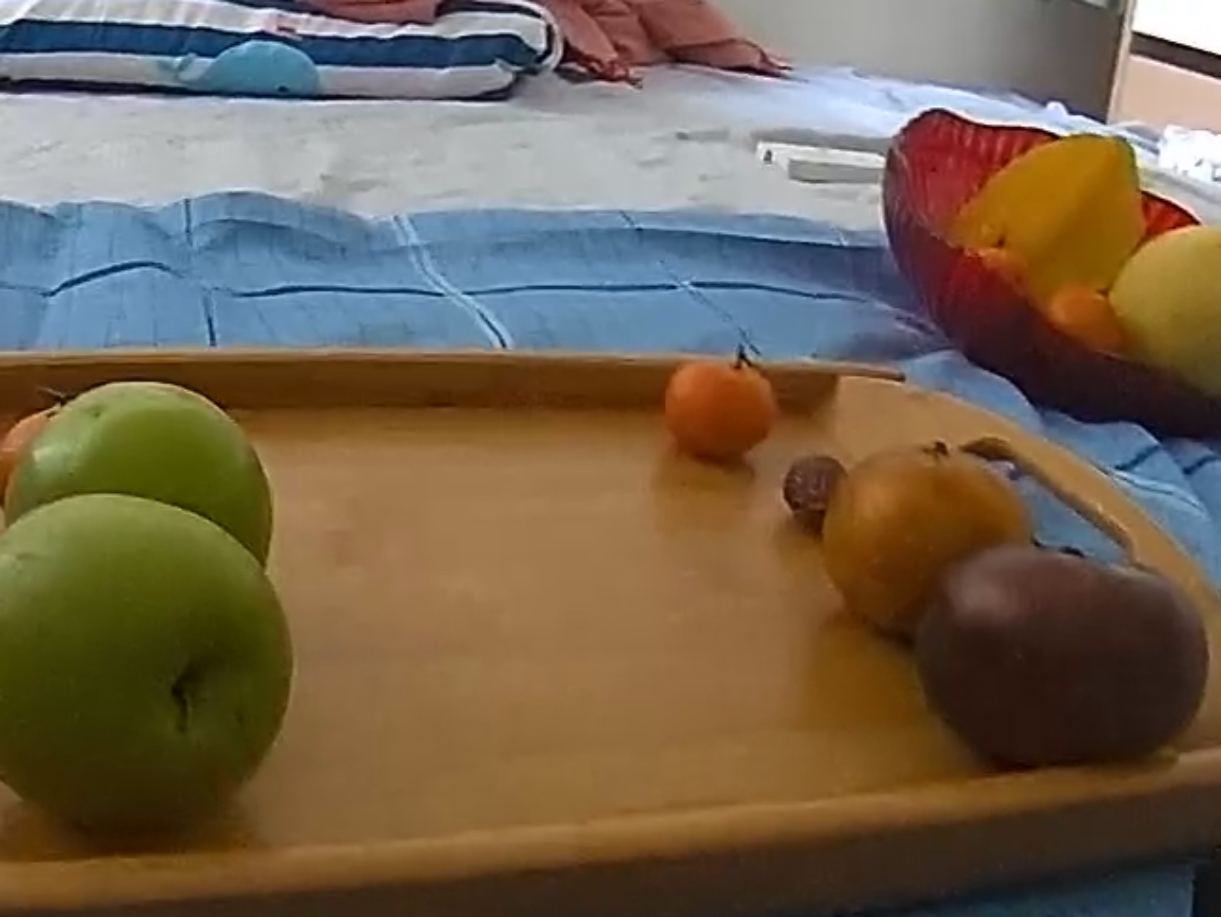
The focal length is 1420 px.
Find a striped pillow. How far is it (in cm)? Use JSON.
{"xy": [150, 23], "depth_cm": 99.9}
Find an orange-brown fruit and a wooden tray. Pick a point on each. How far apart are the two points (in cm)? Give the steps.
Orange-brown fruit: pixel (915, 534), depth ≈ 32.5 cm
Wooden tray: pixel (547, 657), depth ≈ 31.9 cm
Difference across the image ≈ 9.1 cm
Depth difference = 32.5 - 31.9 = 0.6 cm
Distance = √(difference across the image² + depth difference²) = √(9.1² + 0.6²) = 9.1 cm
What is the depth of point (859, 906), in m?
0.258
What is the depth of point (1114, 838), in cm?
27.2
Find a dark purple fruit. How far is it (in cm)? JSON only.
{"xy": [1061, 657], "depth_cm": 27.2}
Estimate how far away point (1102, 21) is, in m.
1.704
